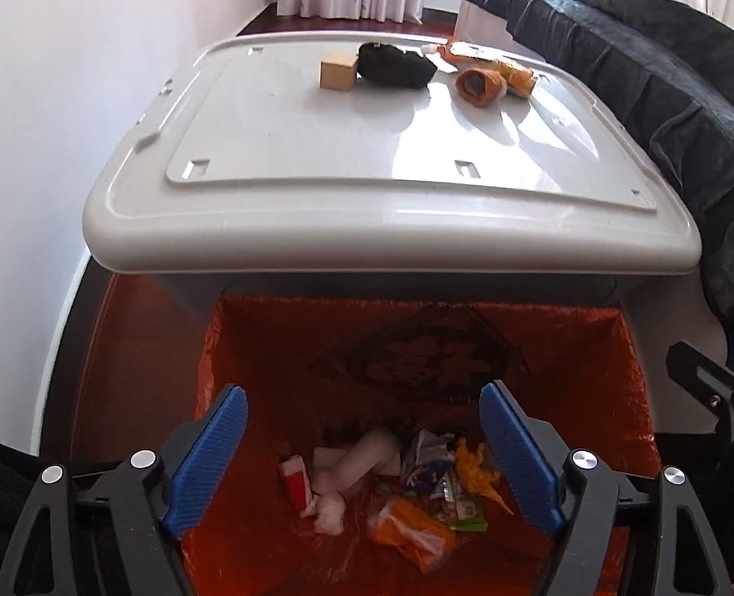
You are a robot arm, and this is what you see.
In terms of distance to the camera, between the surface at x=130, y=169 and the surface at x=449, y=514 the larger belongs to the surface at x=449, y=514.
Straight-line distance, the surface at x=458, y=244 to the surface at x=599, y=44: 57 cm.
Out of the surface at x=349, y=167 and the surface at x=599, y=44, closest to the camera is the surface at x=349, y=167.
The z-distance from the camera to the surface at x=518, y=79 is 36 cm.
